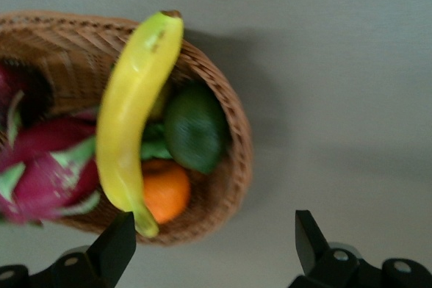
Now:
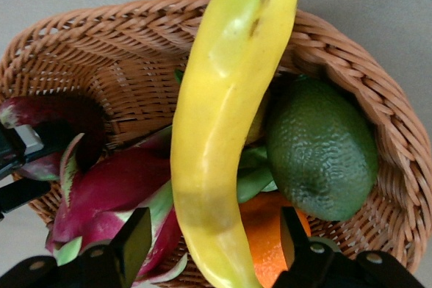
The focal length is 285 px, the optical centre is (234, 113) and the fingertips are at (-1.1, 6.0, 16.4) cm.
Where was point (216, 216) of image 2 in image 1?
[123, 157]
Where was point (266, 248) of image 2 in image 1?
[156, 189]
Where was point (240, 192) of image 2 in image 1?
[143, 151]
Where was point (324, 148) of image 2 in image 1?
[194, 123]
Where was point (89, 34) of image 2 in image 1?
[52, 29]
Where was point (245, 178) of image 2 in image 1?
[148, 142]
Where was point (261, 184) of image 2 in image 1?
[158, 147]
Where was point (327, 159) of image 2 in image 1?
[195, 129]
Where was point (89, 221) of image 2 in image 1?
[29, 160]
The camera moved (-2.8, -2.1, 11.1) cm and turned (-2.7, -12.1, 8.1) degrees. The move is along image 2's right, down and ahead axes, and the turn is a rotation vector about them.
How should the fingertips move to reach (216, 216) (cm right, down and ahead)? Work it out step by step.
Same point in image 1: (123, 157)
Lens distortion: small
Corrected for the turn = (123, 157) rotated by (2.7, 12.1, -8.1) degrees = (194, 151)
Disparity in y = 151 - 216 = -65 px
Pixels from centre = 151 - 113 = 38 px
Depth = (focal length * move down - pixels from centre * move ahead) / disparity = (285 * (-2.1) - 38 * 11.1) / (-65) = (-598.5 - 421.8) / (-65) = -1020.3 / (-65) = 15.7 cm
Right of the camera = (x - centre x) * depth / focal length = (216 - 234) * 15.7 / 285 = -1.0 cm
Down from the camera = (y - centre y) * depth / focal length = (216 - 113) * 15.7 / 285 = 5.7 cm
Offset = (right, down, depth) - fingertips = (-1.0, 5.7, 15.7) - (-1.1, 6.0, 16.4) = (0.1, -0.3, -0.7) cm
Between the fingers? yes
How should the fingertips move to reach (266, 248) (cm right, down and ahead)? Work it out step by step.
Same point in image 1: (156, 189)
Lens distortion: small
Corrected for the turn = (156, 189) rotated by (2.7, 12.1, -8.1) degrees = (228, 178)
Disparity in y = 178 - 248 = -70 px
Pixels from centre = 178 - 113 = 65 px
Depth = (focal length * move down - pixels from centre * move ahead) / disparity = (285 * (-2.1) - 65 * 11.1) / (-70) = (-598.5 - 721.5) / (-70) = -1320 / (-70) = 18.9 cm
Right of the camera = (x - centre x) * depth / focal length = (266 - 234) * 18.9 / 285 = 2.1 cm
Down from the camera = (y - centre y) * depth / focal length = (248 - 113) * 18.9 / 285 = 9.0 cm
Offset = (right, down, depth) - fingertips = (2.1, 9.0, 18.9) - (-1.1, 6.0, 16.4) = (3.2, 3.0, 2.5) cm
Between the fingers? no
